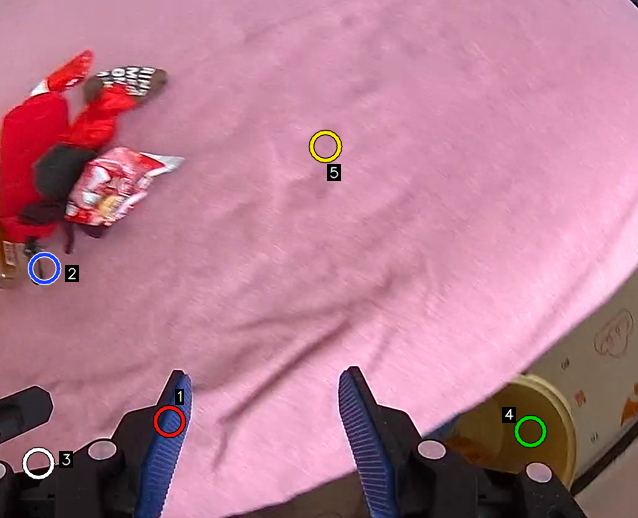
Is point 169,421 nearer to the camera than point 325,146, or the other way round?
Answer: Point 169,421
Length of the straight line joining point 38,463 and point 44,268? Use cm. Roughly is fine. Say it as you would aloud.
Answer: Twenty centimetres
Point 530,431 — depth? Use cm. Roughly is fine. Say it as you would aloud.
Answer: Fifty-three centimetres
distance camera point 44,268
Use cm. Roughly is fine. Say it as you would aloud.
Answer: Thirty centimetres
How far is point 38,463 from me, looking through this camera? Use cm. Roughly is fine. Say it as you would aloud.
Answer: Twenty-five centimetres
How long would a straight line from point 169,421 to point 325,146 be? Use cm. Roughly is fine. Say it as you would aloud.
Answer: Twenty-four centimetres
